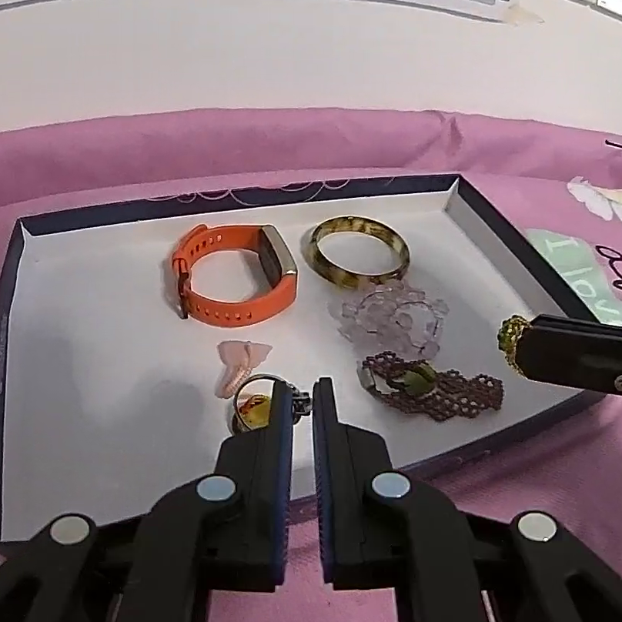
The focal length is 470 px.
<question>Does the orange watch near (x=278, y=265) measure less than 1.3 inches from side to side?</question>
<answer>no</answer>
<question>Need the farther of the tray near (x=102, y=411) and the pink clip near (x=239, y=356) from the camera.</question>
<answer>pink clip</answer>
